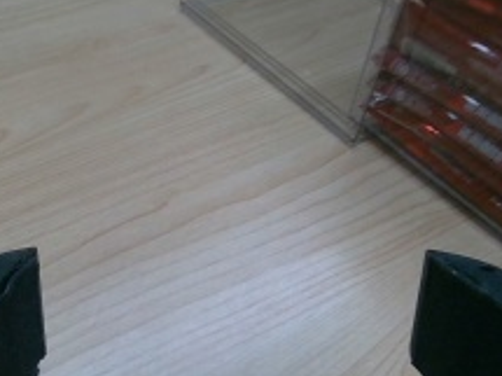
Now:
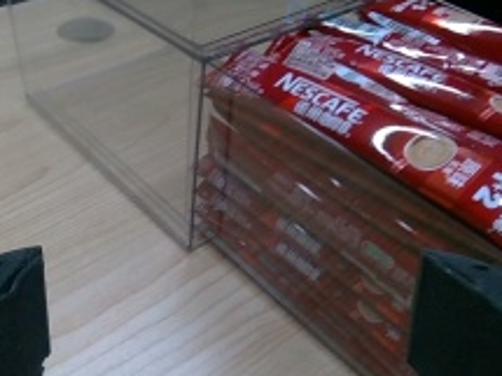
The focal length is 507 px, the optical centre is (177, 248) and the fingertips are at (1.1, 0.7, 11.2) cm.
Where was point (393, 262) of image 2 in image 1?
out of view
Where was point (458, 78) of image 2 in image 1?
out of view
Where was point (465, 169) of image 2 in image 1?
out of view
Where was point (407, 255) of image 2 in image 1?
out of view
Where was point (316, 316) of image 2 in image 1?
[488, 204]
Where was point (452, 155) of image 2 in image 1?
out of view
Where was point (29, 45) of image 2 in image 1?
out of view
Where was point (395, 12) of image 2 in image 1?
out of view
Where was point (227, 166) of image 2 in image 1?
[414, 52]
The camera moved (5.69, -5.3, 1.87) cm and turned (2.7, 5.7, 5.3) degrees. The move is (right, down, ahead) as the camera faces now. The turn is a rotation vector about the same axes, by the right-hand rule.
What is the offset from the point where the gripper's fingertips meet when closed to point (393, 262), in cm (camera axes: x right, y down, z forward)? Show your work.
Same point in image 1: out of view, so can't triangulate
Estimated depth ≈ 17.9 cm
Right of the camera = (x - centre x) · depth / focal length = (393 - 177) · 17.9 / 507 = 7.6 cm
Down from the camera = (y - centre y) · depth / focal length = (262 - 248) · 17.9 / 507 = 0.5 cm
From the fingertips = (right, down, depth) - fingertips = (7.6, 0.5, 17.9) - (1.1, 0.7, 11.2) = (6.5, -0.2, 6.7) cm
Between the fingers? no
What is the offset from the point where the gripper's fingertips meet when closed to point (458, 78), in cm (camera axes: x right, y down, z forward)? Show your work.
Same point in image 1: out of view, so can't triangulate
Estimated depth ≈ 19.3 cm
Right of the camera ≈ 10.8 cm
Down from the camera ≈ -6.6 cm
From the fingertips = (right, down, depth) - fingertips = (10.8, -6.6, 19.3) - (1.1, 0.7, 11.2) = (9.7, -7.3, 8.1) cm
Between the fingers? no
